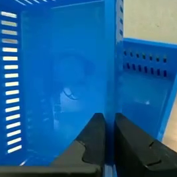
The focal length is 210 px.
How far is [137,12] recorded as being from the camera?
130.6 cm

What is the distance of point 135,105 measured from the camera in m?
0.229

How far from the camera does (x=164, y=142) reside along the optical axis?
21.3 cm

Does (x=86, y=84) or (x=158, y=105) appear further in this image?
(x=158, y=105)

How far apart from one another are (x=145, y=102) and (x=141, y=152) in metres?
0.166

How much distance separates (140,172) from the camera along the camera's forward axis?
0.062 metres

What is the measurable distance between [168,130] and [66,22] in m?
0.144

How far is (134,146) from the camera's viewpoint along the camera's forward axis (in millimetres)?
69

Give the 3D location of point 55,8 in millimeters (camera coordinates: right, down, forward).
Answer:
(-26, -63, 167)

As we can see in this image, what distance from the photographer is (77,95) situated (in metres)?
0.164

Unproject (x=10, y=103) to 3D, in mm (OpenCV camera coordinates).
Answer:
(-64, 12, 174)

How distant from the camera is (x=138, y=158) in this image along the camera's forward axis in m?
0.063

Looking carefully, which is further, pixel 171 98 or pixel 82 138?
pixel 171 98

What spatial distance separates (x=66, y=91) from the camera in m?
0.168

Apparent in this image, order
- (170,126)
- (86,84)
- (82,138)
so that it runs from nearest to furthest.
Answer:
(82,138) < (86,84) < (170,126)

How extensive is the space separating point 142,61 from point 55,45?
95mm

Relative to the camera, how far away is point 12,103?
0.576 ft

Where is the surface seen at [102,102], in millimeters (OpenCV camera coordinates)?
(10, 10, 156)

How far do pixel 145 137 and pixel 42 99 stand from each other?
0.116m

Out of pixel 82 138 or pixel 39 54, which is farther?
pixel 39 54

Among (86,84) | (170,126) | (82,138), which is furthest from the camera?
(170,126)

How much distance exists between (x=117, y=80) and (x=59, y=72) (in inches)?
3.07

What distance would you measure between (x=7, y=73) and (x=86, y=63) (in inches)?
2.55
